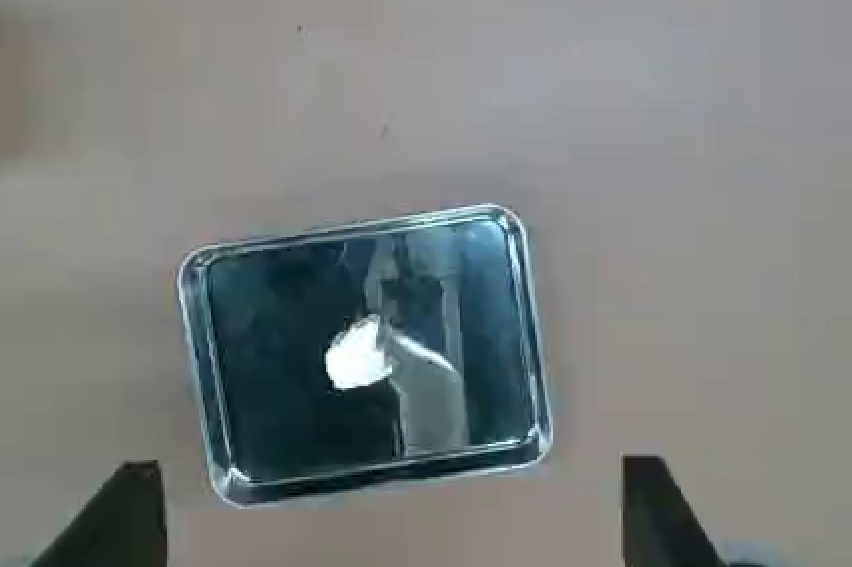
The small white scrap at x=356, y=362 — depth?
In camera coordinates, the small white scrap at x=356, y=362 has a depth of 59.7 cm.

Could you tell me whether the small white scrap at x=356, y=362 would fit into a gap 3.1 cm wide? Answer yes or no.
No

